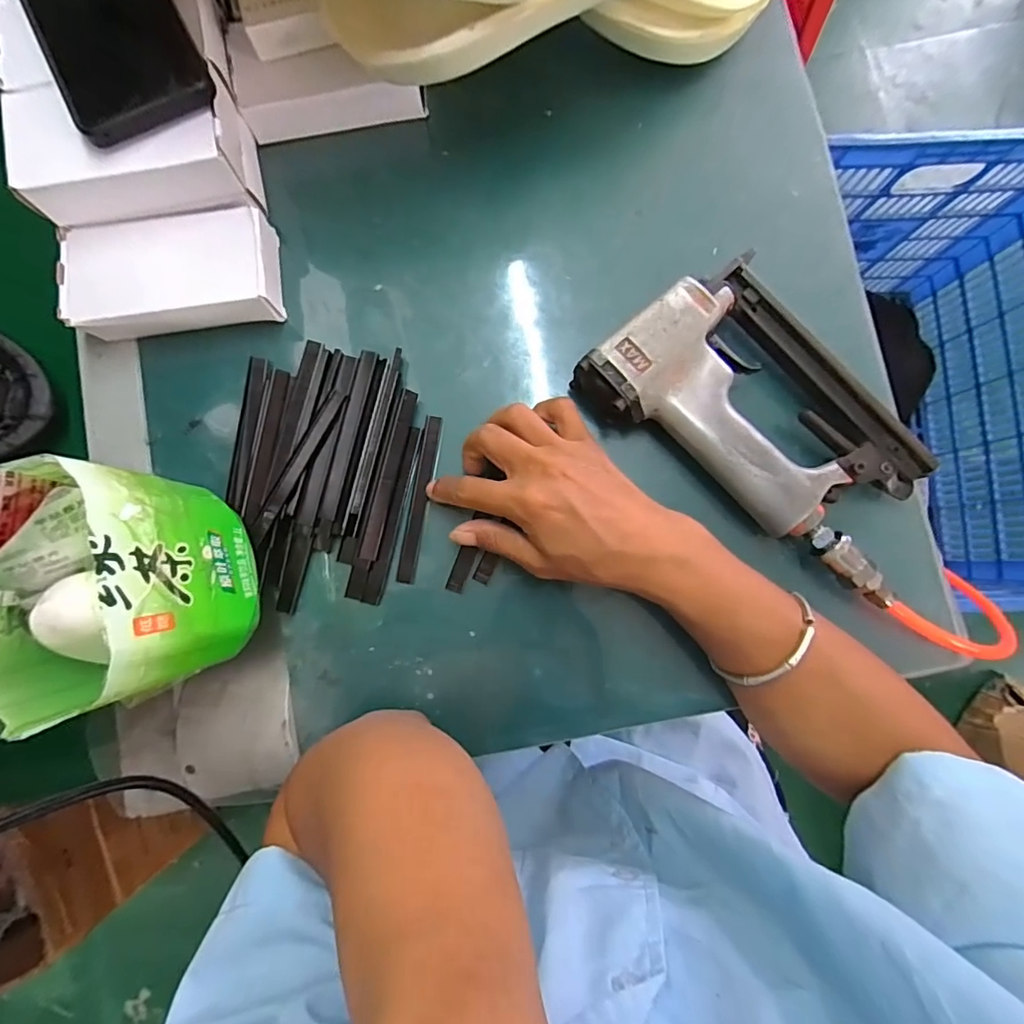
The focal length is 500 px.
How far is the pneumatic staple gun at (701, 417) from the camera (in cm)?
31.3
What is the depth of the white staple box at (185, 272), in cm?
32.3
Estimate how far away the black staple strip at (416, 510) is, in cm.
32.7
